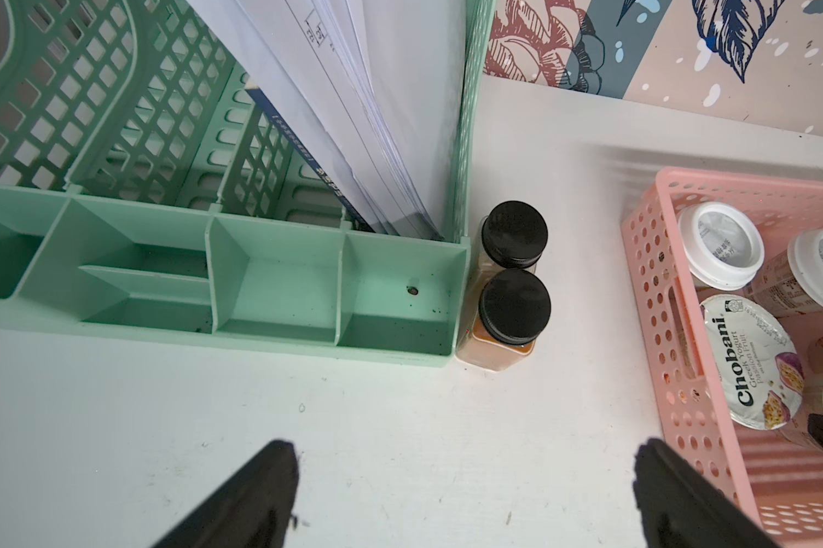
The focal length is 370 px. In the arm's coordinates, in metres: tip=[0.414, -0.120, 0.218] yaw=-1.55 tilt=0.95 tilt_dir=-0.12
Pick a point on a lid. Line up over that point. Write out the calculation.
Lid: pixel (515, 298)
Where the gripper would land: (417, 445)
Offset right in the image: about 0.048 m
Offset up in the image: about 0.074 m
Image right, in the arm's axes = (cos(yaw), sin(yaw)) = (cos(-1.55), sin(-1.55)) = (0.021, -1.000)
Image up, in the arm's axes = (-sin(yaw), cos(yaw)) = (1.000, 0.021)
Move = offset right * image right + offset up * image up = 0.048 * (0.021, -1.000) + 0.074 * (1.000, 0.021) = (0.075, -0.046) m
New position = tip + move = (0.414, -0.120) + (0.075, -0.046) = (0.489, -0.166) m
Distance to move = sqrt(0.075^2 + (-0.046)^2) = 0.088 m
Lined up to begin with (within 0.02 m)? 0.088 >= 0.02, so no
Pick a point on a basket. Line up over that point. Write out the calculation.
Basket: pixel (785, 483)
Where the gripper would land: (417, 445)
Offset right in the image: about 0.306 m
Offset up in the image: about -0.029 m
Image right, in the arm's axes = (cos(yaw), sin(yaw)) = (cos(-1.55), sin(-1.55)) = (0.021, -1.000)
Image up, in the arm's axes = (-sin(yaw), cos(yaw)) = (1.000, 0.021)
Move = offset right * image right + offset up * image up = 0.306 * (0.021, -1.000) + (-0.029) * (1.000, 0.021) = (-0.023, -0.307) m
New position = tip + move = (0.414, -0.120) + (-0.023, -0.307) = (0.391, -0.427) m
Distance to move = sqrt((-0.023)^2 + (-0.307)^2) = 0.308 m
Lined up to begin with (within 0.02 m)? 0.308 >= 0.02, so no
